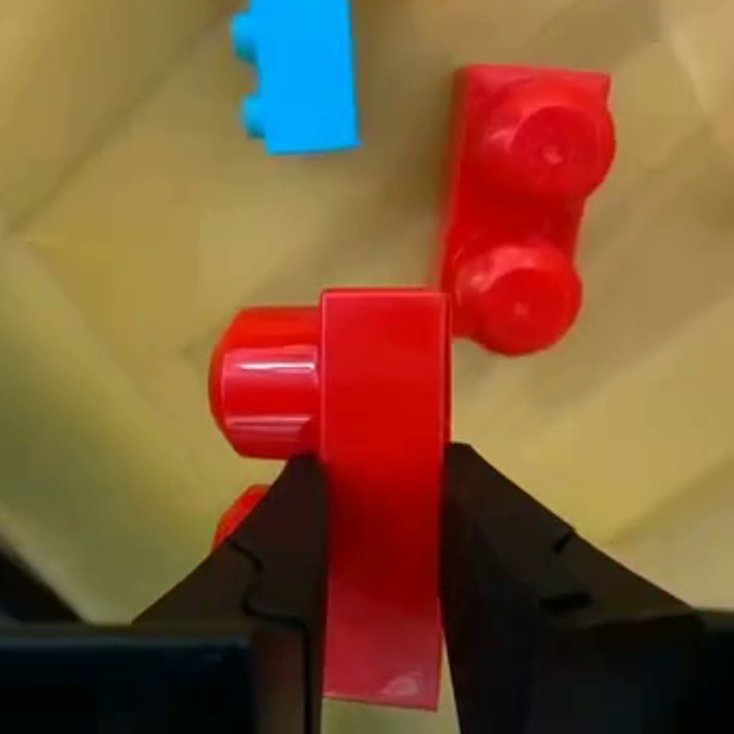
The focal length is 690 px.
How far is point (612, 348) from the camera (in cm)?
19.0
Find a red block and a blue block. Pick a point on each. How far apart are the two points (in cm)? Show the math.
Red block: pixel (535, 132), depth ≈ 13.6 cm
Blue block: pixel (293, 30), depth ≈ 13.7 cm
Gap in the image plane ≈ 5.2 cm
Depth gap = 13.7 - 13.6 = 0.1 cm
Straight-line distance = sqrt(gap in the image plane^2 + depth gap^2) = sqrt(5.2^2 + 0.1^2) = 5.2 cm
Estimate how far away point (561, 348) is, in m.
0.192
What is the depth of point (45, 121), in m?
0.179
